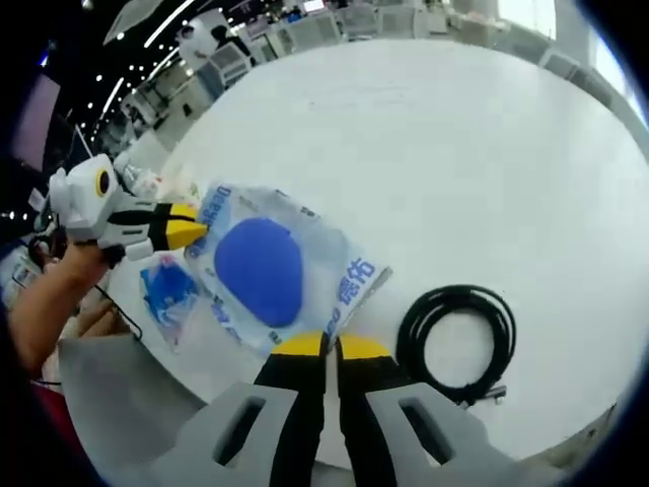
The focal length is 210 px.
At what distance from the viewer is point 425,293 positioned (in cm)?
17.3

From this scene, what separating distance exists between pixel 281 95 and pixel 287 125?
0.625 ft

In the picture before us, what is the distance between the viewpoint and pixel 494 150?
219 millimetres

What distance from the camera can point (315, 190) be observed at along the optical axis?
10.57 inches

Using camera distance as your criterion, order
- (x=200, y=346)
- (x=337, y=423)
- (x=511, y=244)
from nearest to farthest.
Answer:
(x=337, y=423) → (x=511, y=244) → (x=200, y=346)

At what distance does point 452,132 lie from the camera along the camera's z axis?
25.3 centimetres

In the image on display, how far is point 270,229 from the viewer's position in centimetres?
17.6

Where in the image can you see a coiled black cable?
[456, 340]

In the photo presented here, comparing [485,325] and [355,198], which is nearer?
[485,325]

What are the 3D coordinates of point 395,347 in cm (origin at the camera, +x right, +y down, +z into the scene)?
(5.8, 9.3, 16.3)

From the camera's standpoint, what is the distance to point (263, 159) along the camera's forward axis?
1.102ft

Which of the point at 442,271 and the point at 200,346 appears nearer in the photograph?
the point at 442,271

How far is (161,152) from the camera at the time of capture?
1.46 metres

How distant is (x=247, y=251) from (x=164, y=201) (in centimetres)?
20.5

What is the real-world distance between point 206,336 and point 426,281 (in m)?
0.26

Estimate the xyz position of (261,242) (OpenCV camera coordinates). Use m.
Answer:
(-0.057, 0.003, 0.177)

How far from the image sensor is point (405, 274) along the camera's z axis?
0.626 ft

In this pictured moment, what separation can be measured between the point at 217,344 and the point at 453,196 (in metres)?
0.32
